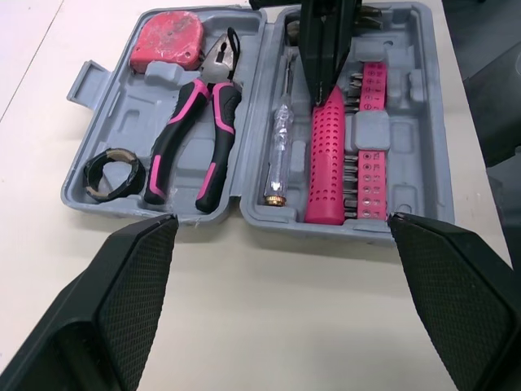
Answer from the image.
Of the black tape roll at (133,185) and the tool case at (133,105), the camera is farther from the tool case.
